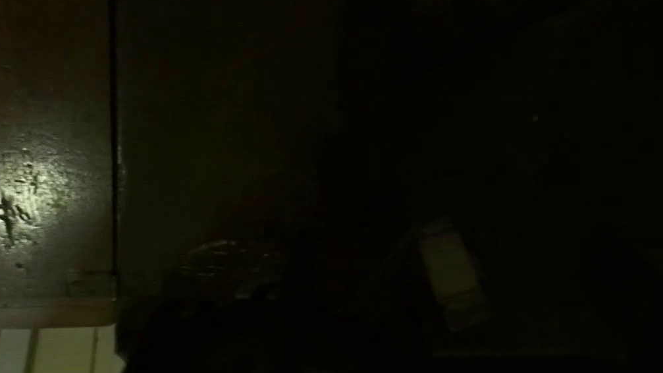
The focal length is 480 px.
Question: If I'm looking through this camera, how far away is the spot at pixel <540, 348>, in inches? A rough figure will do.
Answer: 12 in

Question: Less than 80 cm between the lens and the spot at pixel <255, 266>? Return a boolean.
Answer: true

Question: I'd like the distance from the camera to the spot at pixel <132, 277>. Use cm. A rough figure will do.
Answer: 39 cm

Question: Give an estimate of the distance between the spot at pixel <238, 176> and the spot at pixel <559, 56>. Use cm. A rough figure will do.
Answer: 21 cm

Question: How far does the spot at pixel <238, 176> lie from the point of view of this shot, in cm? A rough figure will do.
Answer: 31 cm

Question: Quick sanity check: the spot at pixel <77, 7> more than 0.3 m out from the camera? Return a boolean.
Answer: false

